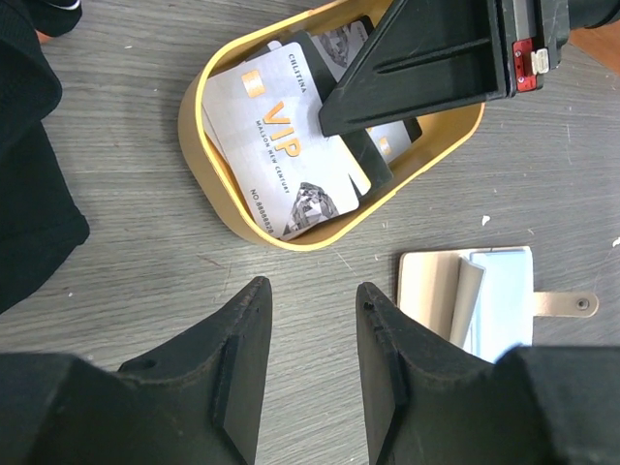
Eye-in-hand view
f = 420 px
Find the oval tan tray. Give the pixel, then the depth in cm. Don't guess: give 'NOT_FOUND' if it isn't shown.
(208, 184), 19.1 cm

